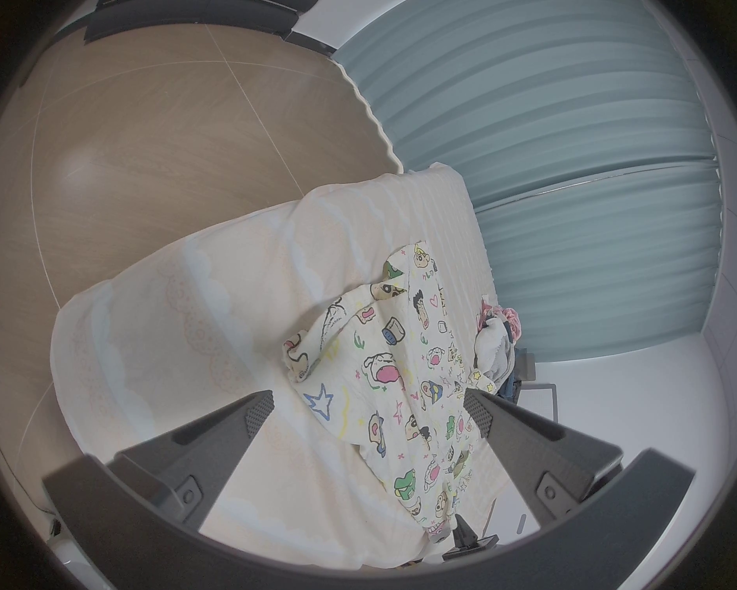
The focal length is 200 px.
Q: what depth is the surface at (x=411, y=393) at
Reply in plain English.
A: I'd estimate 20.4 centimeters.
Q: what depth is the surface at (x=197, y=367) at
Reply in plain English.
A: I'd estimate 9.3 centimeters.
Q: what depth is the surface at (x=404, y=122) at
Reply in plain English.
A: I'd estimate 118.2 centimeters.
Q: what depth is the surface at (x=282, y=434) at
Reply in plain English.
A: I'd estimate 11.4 centimeters.
